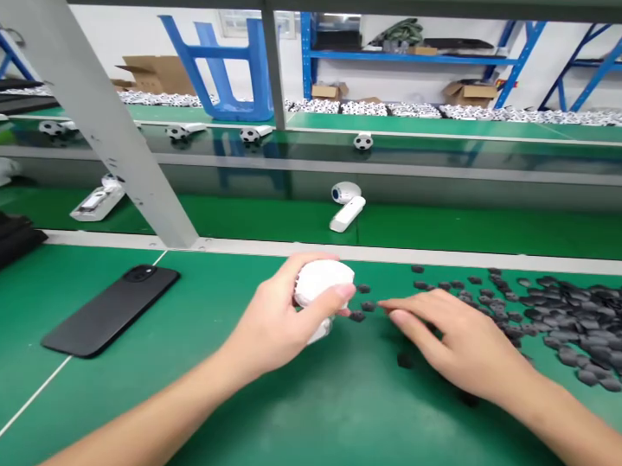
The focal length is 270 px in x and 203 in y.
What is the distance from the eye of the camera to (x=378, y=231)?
1.673 feet

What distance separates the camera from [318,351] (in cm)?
34.2

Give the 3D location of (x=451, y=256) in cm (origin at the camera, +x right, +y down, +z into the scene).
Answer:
(23.7, 5.3, 44.2)

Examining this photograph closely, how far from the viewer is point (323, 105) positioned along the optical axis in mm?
2096

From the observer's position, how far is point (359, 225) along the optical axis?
53.4cm

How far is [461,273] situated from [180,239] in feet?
1.501

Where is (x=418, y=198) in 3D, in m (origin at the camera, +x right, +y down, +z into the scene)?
(0.255, -0.109, 0.615)

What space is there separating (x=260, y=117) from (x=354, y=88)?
80.24 inches

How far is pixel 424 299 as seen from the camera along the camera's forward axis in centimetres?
29.3

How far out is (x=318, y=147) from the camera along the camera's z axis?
941 millimetres

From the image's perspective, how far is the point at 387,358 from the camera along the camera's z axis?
1.052 ft

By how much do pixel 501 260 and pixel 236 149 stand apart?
1480 millimetres

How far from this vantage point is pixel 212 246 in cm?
47.8

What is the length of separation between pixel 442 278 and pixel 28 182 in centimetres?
104.1

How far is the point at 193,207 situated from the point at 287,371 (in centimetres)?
71.9

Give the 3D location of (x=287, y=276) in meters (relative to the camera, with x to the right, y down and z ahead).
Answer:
(-0.021, 0.052, 0.254)

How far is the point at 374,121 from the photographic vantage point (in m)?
2.032

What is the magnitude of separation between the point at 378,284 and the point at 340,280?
0.178 metres
